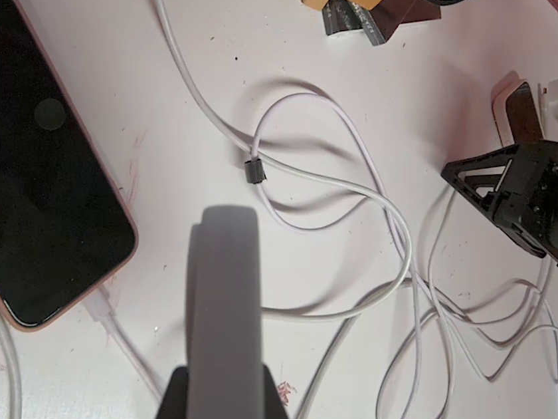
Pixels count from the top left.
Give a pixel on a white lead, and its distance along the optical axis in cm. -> (117, 344), 24.9 cm
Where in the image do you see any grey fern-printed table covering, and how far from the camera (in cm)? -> The camera can't see the grey fern-printed table covering from here.
